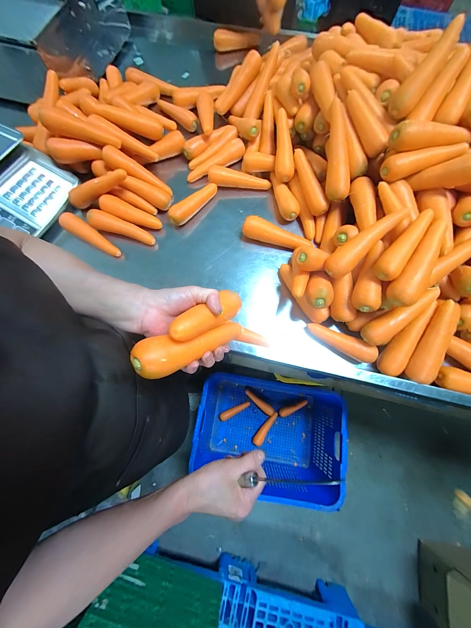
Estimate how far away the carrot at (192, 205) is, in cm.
57.8
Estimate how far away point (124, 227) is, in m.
0.539
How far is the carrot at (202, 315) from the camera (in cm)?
30.0
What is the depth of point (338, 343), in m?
0.447
